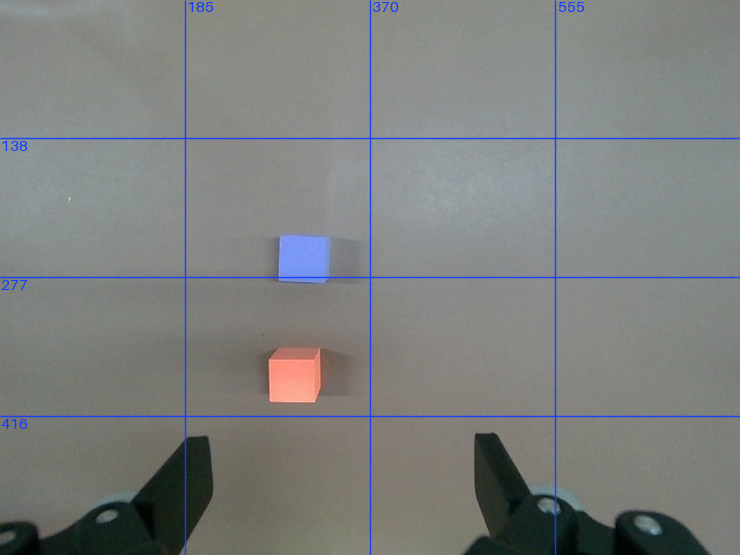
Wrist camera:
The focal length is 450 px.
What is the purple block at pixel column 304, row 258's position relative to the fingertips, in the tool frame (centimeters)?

7.3 centimetres left, 3.8 centimetres up and 42.3 centimetres forward

